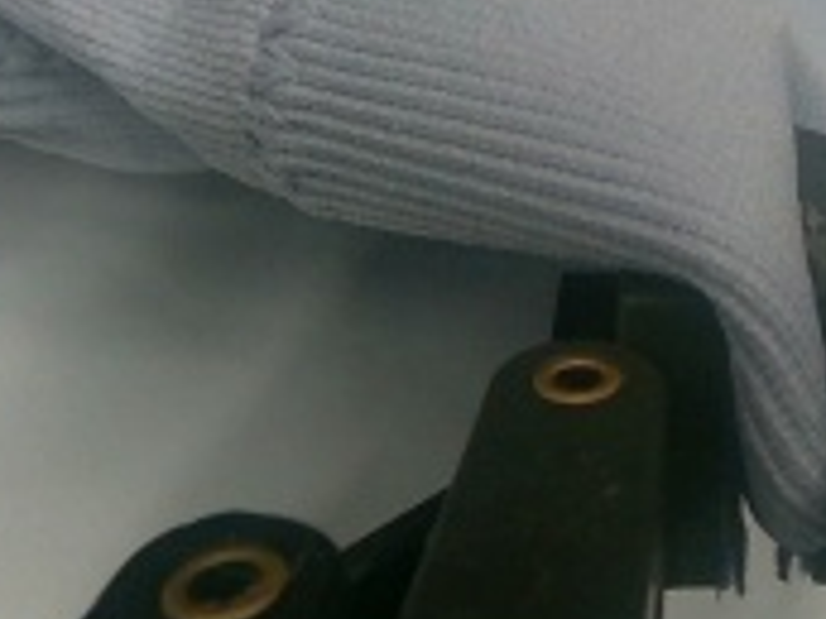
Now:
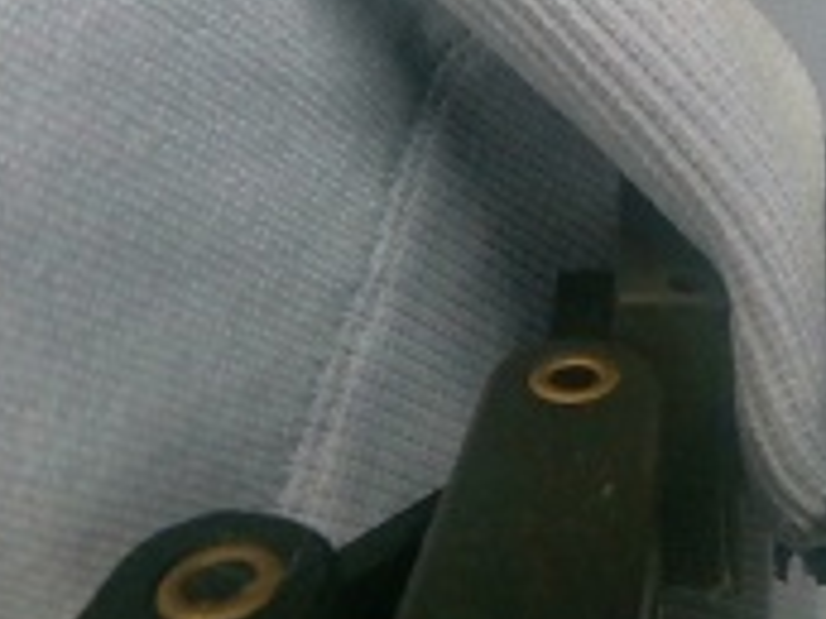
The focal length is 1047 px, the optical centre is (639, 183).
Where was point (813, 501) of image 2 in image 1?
moved
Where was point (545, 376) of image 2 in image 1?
on the gripper
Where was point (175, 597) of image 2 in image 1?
on the gripper
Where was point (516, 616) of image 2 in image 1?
on the gripper
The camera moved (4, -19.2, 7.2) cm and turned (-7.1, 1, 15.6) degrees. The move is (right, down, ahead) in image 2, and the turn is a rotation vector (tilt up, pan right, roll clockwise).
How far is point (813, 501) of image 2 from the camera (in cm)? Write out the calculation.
In image 1: it moved, so can't triangulate
Depth ≈ 8.0 cm
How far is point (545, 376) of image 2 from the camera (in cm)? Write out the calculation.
In image 1: it moves with the camera, so can't triangulate
Depth ≈ 7.5 cm
